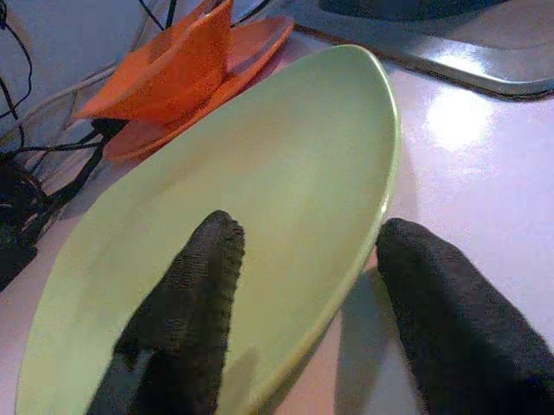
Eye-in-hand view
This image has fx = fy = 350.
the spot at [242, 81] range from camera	29 cm
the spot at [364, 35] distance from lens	24 cm
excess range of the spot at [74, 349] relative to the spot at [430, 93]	3 cm
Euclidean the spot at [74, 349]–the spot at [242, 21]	46 cm
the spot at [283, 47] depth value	32 cm
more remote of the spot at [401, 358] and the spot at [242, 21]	the spot at [242, 21]
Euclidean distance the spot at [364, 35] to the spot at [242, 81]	10 cm
